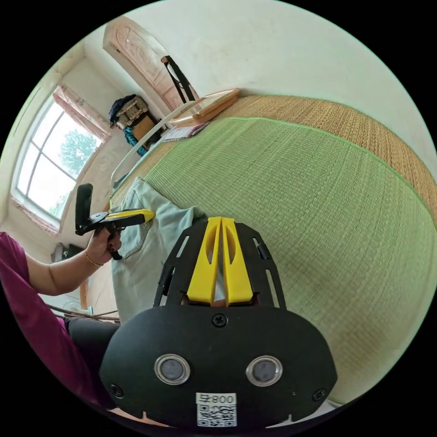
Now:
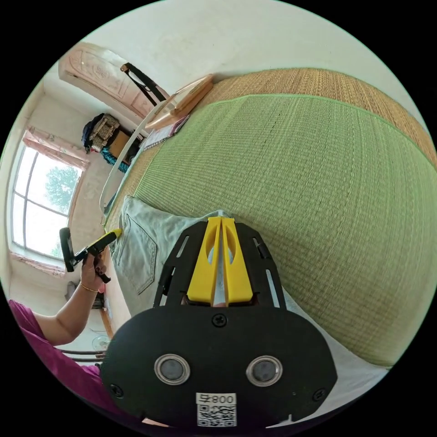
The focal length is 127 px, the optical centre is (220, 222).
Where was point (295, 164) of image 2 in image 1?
[268, 183]
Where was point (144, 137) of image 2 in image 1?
[167, 128]
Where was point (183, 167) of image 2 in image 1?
[189, 167]
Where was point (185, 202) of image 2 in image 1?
[183, 194]
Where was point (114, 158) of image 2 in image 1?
[135, 140]
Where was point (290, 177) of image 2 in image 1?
[260, 192]
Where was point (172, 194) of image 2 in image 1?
[175, 185]
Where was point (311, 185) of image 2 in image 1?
[274, 201]
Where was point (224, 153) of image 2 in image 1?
[221, 163]
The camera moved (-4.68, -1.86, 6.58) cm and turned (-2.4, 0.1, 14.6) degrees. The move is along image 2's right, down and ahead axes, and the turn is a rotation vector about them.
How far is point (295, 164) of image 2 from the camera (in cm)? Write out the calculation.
In image 1: (268, 183)
Lens distortion: too large to triangulate
Depth by eye ≈ 17.2 cm
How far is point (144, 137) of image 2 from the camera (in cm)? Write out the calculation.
In image 1: (167, 128)
Lens distortion: too large to triangulate
Depth by eye ≈ 153.6 cm
